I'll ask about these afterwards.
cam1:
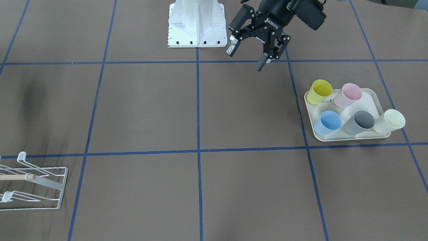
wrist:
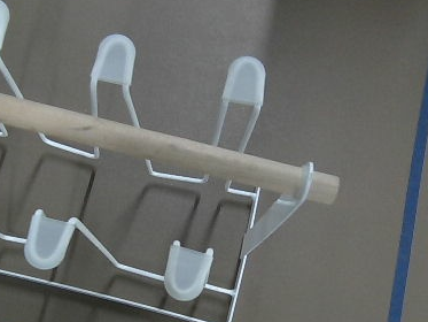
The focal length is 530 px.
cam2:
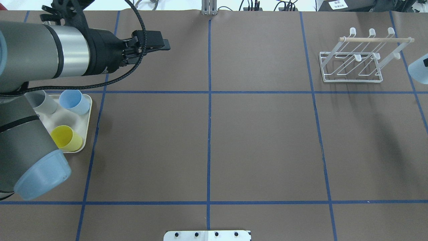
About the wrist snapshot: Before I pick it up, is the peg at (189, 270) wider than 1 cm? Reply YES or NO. YES
